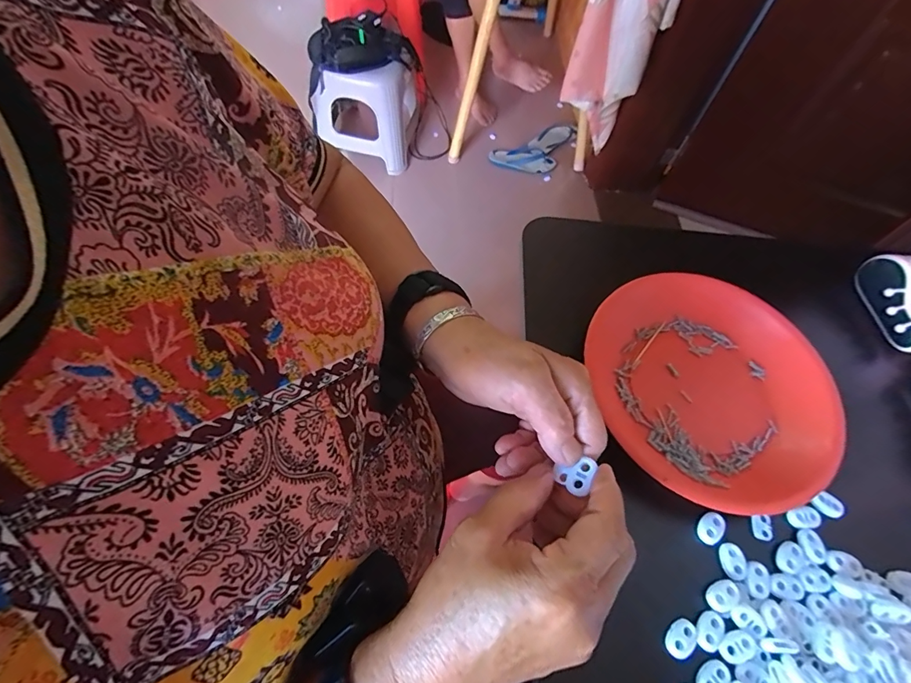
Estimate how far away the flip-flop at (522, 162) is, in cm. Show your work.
Opposite edges: (488, 153), (556, 165)
True size ≈ 25.3 cm
Size in pixels = √((556 - 488)² + (165 - 153)²) = 69 px
Focal length ≈ 440 px
Depth = focal length · true size / size in pixels = 440 · 25.3 / 69 = 161.3 cm
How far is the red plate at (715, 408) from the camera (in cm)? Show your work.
Opposite edges: (594, 393), (839, 393)
True size ≈ 19.7 cm
Size in pixels = 839 - 594 = 245 px
Depth = focal length · true size / size in pixels = 440 · 19.7 / 245 = 35.4 cm
